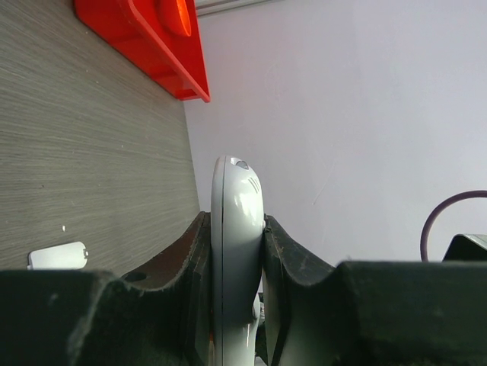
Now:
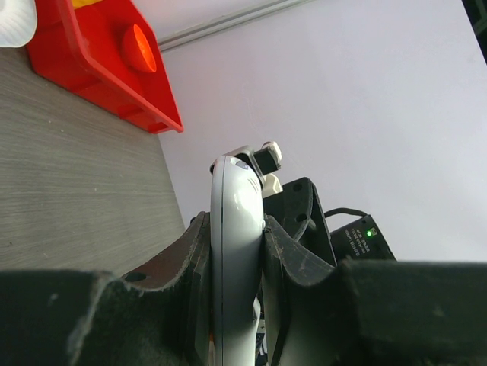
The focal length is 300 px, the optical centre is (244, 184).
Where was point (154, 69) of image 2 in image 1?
[189, 33]
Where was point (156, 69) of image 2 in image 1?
[191, 33]
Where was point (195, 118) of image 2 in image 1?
[223, 90]
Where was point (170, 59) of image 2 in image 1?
[204, 25]
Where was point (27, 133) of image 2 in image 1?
[65, 79]
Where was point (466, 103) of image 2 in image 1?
out of view
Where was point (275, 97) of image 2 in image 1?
[307, 80]
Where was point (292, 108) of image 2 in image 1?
[322, 94]
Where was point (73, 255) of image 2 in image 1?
[96, 207]
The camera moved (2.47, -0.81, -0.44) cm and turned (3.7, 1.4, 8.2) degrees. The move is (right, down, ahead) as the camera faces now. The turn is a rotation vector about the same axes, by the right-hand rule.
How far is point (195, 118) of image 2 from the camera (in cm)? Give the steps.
Match in image 1: (223, 90)
Lens distortion: small
Without the rotation = (223, 90) rotated by (-3.7, -1.4, -8.2) degrees = (204, 115)
Shift in x = 204 - 195 = 9 px, too small to triangulate
Depth ~ 84.8 cm
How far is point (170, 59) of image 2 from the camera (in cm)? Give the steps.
Match in image 1: (204, 25)
Lens distortion: small
Without the rotation = (204, 25) rotated by (-3.7, -1.4, -8.2) degrees = (178, 56)
Shift in x = 178 - 170 = 8 px, too small to triangulate
Depth ~ 86.9 cm
